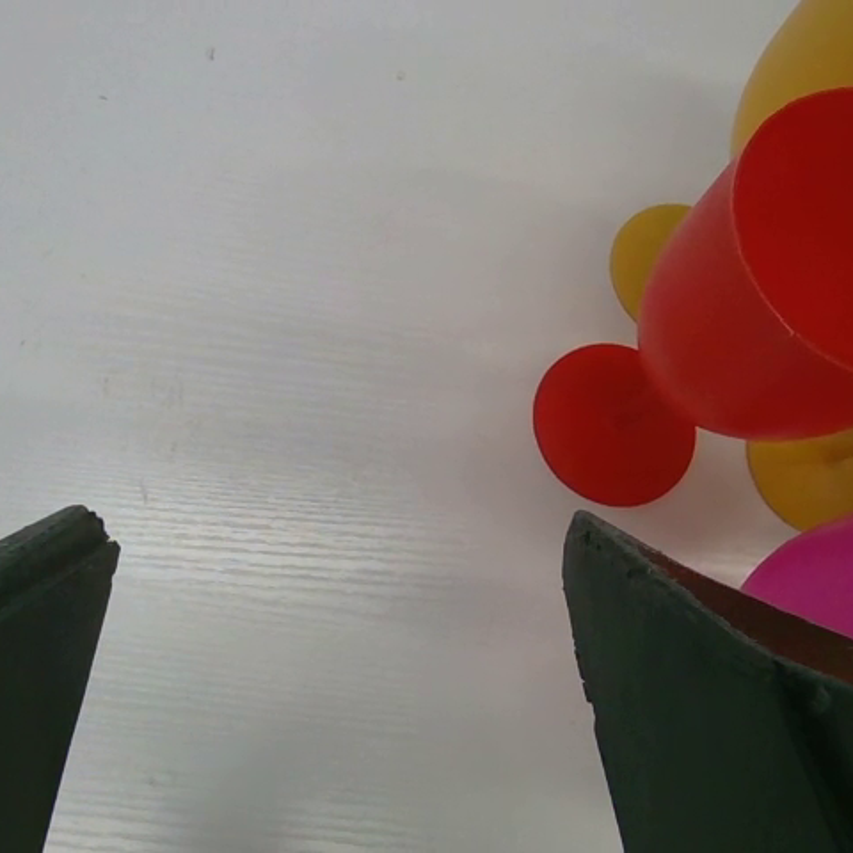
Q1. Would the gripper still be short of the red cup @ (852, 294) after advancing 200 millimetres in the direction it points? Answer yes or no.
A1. no

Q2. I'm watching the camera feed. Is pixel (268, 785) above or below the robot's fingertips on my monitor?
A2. below

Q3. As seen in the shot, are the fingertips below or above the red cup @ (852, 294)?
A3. below

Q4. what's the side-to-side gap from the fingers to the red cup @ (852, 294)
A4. 146 millimetres to the right

